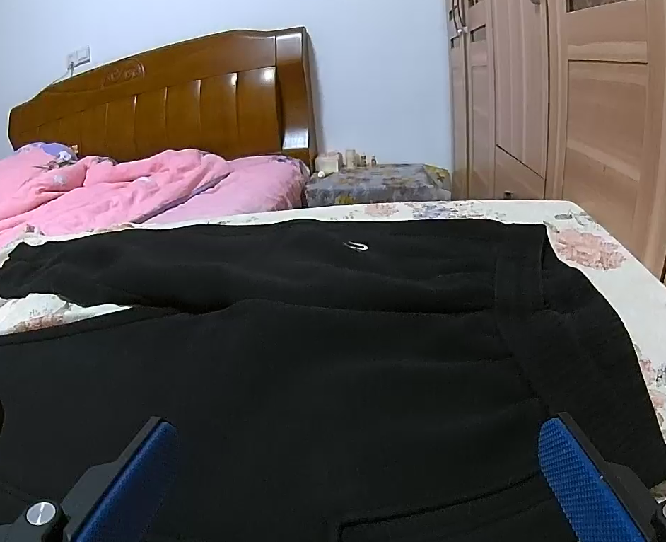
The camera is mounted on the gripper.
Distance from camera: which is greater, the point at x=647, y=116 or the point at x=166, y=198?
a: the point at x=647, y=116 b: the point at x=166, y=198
b

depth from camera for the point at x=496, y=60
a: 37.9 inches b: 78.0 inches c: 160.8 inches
a

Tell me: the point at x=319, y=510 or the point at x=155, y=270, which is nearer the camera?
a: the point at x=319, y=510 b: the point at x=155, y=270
a

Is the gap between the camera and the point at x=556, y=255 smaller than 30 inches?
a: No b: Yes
b

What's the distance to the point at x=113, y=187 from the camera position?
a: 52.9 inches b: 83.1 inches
a

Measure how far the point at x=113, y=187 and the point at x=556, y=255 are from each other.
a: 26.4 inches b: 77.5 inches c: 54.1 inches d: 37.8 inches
c

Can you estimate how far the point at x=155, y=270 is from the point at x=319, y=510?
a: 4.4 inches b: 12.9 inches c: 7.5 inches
b

